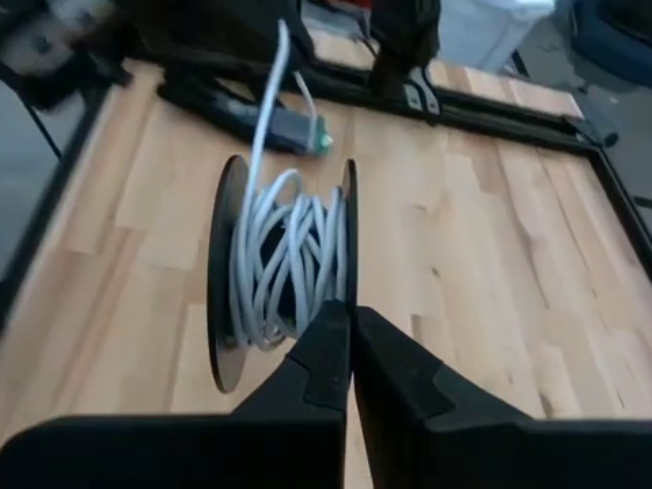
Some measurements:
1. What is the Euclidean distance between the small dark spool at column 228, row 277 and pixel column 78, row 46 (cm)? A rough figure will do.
That's roughly 15 centimetres.
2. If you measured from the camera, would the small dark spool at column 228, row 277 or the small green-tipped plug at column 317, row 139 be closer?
Closer: the small dark spool
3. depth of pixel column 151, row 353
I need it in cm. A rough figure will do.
37 centimetres or so.
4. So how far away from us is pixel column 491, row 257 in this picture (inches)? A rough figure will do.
Maybe 21 inches.
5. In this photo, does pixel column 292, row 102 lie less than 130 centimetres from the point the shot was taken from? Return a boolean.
true
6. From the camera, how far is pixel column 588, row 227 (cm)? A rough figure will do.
Around 63 centimetres.
